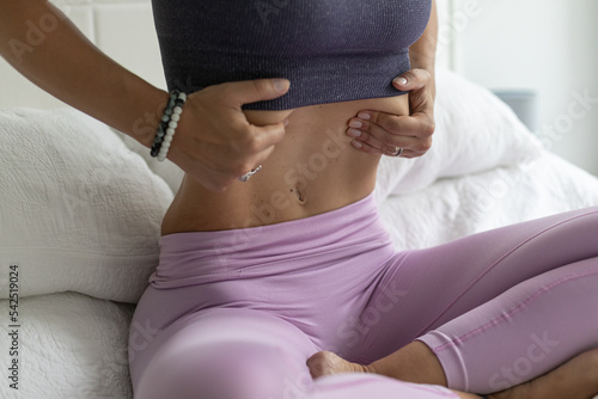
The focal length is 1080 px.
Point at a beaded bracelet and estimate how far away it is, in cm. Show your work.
Position in the image: (168, 126)
Endpoints: (157, 157), (179, 92)
Apparent size = sqrt((179 - 157)^2 + (157 - 92)^2) = 69 px
Physical size ≈ 7.6 cm
Depth = focal length * physical size / apparent size = 1080 * 7.6 / 69 = 119.0 cm
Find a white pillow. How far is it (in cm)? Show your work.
Position in the image: (461, 139)
Endpoints: (377, 184), (512, 111)
Apparent size = sqrt((512 - 377)^2 + (184 - 111)^2) = 153 px
Physical size ≈ 27.2 cm
Depth = focal length * physical size / apparent size = 1080 * 27.2 / 153 = 192.0 cm
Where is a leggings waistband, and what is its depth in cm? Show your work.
Position in the image: (269, 246)
Endpoints: (150, 277), (382, 227)
Apparent size = sqrt((382 - 150)^2 + (277 - 227)^2) = 237 px
Physical size ≈ 29.4 cm
Depth = focal length * physical size / apparent size = 1080 * 29.4 / 237 = 134.0 cm
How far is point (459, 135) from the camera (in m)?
1.880
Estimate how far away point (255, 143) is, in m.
1.192
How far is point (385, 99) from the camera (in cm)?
137.5
